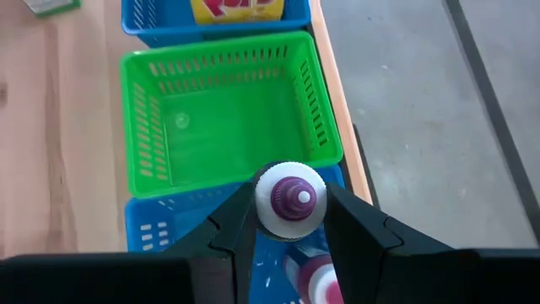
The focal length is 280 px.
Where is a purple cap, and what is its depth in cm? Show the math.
Position in the image: (293, 198)
Endpoints: (271, 198), (315, 198)
Size in the image = 315 - 271 = 44 px
Physical size: about 1.5 cm
Depth = focal length * physical size / size in the image = 280 * 1.5 / 44 = 9.5 cm
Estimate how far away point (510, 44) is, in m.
1.343
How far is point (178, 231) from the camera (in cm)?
23.2
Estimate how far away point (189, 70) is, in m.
0.236
